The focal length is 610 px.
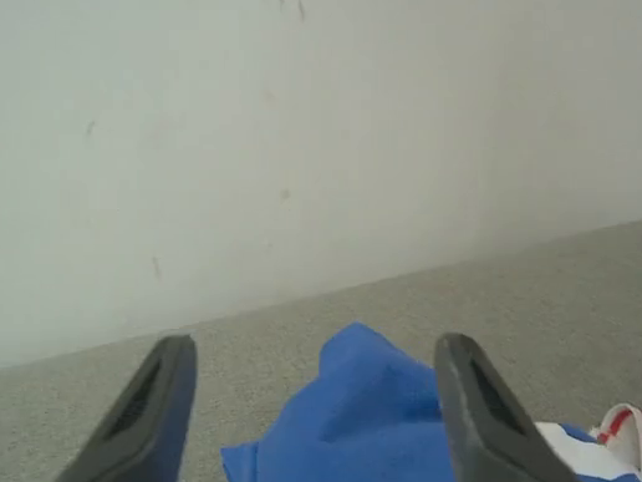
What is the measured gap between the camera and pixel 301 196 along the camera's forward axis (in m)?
0.573

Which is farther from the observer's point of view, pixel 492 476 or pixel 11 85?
pixel 11 85

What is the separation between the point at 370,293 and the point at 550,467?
37.5 cm

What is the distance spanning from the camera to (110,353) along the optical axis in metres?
0.389

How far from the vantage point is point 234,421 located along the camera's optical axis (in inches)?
12.40

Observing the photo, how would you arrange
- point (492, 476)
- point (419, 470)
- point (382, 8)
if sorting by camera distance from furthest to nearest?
point (382, 8), point (419, 470), point (492, 476)

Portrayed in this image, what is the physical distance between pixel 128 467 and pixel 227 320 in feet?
1.108

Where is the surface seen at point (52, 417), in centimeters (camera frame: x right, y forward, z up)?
(-14.2, 32.6, -9.4)

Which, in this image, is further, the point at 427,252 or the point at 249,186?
the point at 427,252

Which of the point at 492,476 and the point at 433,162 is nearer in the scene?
the point at 492,476

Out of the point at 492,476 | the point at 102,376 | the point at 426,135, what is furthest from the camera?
the point at 426,135

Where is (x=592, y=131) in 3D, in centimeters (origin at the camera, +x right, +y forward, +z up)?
(28.4, 64.1, 11.4)

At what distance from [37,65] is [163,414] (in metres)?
0.447

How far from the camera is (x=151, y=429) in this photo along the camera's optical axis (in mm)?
84

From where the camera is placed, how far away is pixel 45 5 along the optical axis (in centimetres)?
44.8

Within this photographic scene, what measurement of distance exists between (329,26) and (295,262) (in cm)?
21.8

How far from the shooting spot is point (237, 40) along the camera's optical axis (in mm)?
498

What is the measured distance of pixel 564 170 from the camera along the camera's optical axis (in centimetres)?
65.2

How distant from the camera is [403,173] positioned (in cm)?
59.6

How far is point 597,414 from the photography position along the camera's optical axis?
0.317 metres

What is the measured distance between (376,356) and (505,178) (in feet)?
1.411

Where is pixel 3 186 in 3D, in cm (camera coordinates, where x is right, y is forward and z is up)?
(-25.0, 49.2, 4.2)

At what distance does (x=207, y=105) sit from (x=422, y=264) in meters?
0.278
